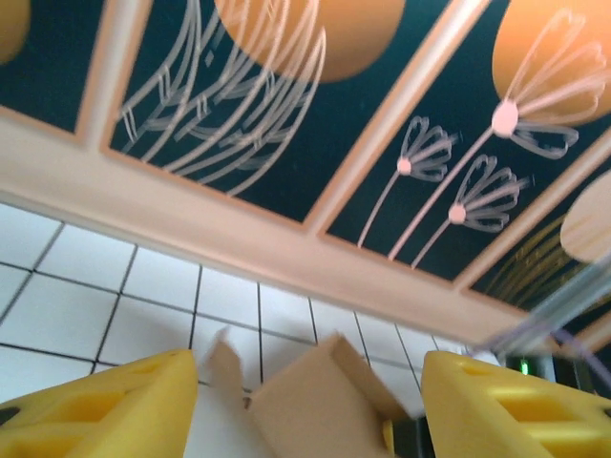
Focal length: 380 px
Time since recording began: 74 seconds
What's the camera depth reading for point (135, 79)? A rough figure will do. approx. 464 mm
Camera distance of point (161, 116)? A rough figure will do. approx. 495 mm
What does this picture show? A tilted view past two yellow gripper fingers shows an open cardboard box in front of white tiles and dark panels decorated with plant designs and orange circles.
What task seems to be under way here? Possibly handling a cardboard box
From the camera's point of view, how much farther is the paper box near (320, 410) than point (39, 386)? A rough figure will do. approx. 114 mm
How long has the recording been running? The recording has been running for 74 seconds.
